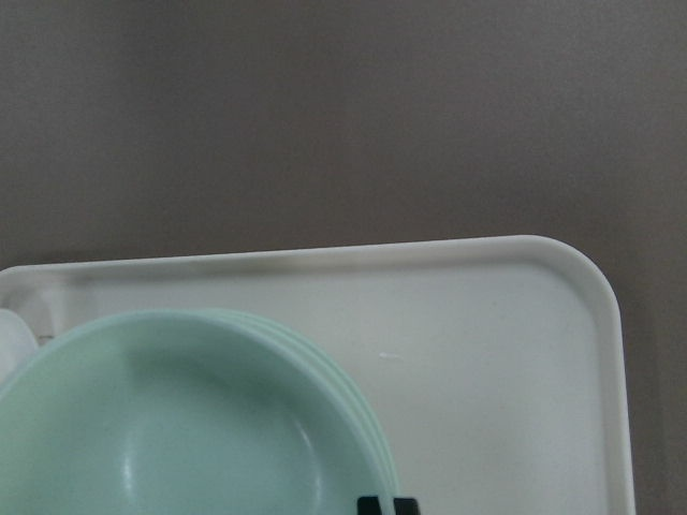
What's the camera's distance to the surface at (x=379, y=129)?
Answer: 0.228 metres
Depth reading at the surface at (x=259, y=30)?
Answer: 0.244 metres
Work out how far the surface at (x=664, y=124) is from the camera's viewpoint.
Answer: 0.203 metres
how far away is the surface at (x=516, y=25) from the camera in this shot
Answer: 0.218 metres
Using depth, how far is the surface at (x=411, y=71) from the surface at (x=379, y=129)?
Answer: 0.030 metres
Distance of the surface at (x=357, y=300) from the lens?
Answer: 0.222 metres
